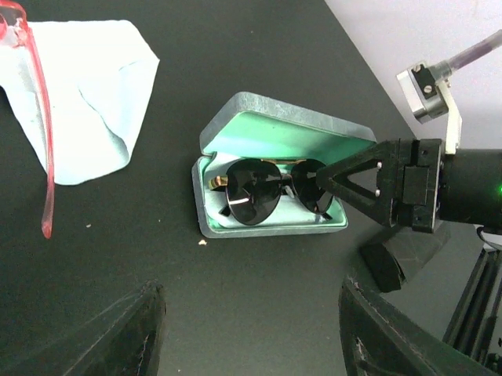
1. How far forward along the tool axis does the light blue cloth at pixel (87, 102) sit relative to the gripper's fingertips?
(1) 162 millimeters (2) 81 millimeters (3) 40 millimeters
1
2. Does reaching the light blue cloth at pixel (87, 102) mean moving the hand left or right?
(1) left (2) right
1
3. How far does the red thin-framed sunglasses at pixel (49, 157) sit from the gripper fingertips?
(1) 176 millimeters (2) 109 millimeters
1
4. Along the tool's pointing axis, how far past the tip is the black dark-lensed sunglasses at pixel (251, 196)?
(1) 81 millimeters (2) 158 millimeters
2
